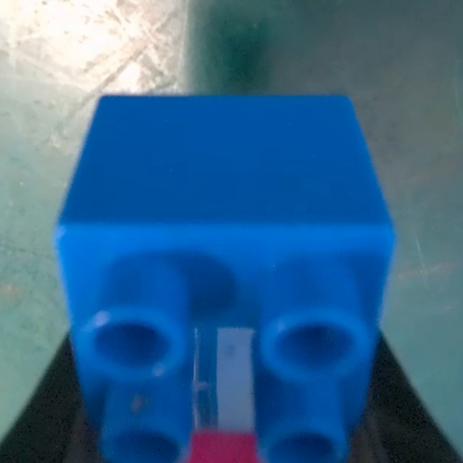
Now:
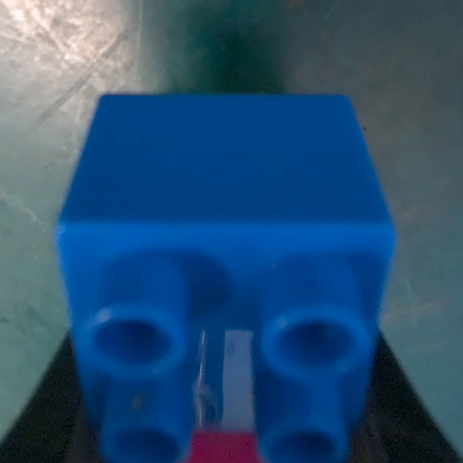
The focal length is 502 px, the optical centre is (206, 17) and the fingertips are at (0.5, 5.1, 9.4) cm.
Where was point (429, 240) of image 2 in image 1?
[436, 204]
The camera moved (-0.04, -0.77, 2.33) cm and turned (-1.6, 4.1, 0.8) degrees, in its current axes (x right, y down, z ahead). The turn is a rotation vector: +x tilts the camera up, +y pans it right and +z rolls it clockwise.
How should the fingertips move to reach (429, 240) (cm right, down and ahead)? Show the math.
Same point in image 1: (436, 204)
Lens distortion: small
Without the rotation = (436, 204) rotated by (1.6, -4.1, -0.8) degrees = (394, 180)
Parallax in y = 180 - 240 = -60 px
Pixels from centre = 180 - 17 = 163 px
Depth = (focal length * move down - pixels from centre * move ahead) / parallax = (502 * (-0.77) - 163 * 2.33) / (-60) = (-386.54 - 379.79) / (-60) = -766.33 / (-60) = 12.8 cm
Right of the camera ~ 5.7 cm
Down from the camera ~ 5.3 cm
Offset = (right, down, depth) - fingertips = (5.7, 5.3, 12.8) - (0.5, 5.1, 9.4) = (5.2, 0.2, 3.4) cm
Between the fingers? no
